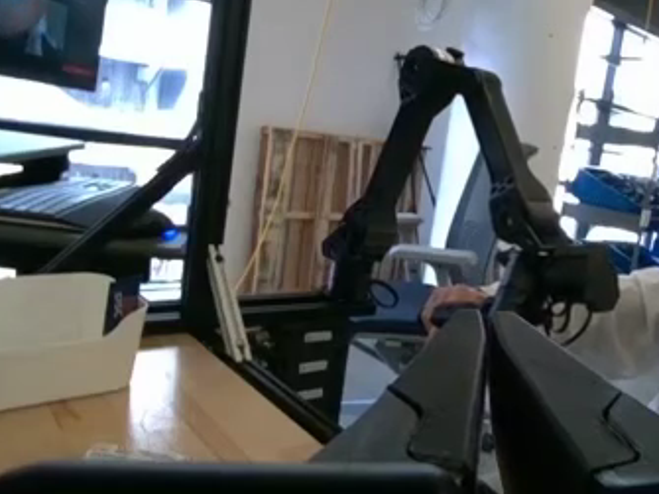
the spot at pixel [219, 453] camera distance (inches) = 21.8
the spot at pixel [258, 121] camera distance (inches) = 137.0
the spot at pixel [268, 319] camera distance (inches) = 34.9
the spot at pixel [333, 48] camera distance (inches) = 133.1
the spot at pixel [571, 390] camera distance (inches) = 2.8
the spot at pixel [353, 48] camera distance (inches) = 133.4
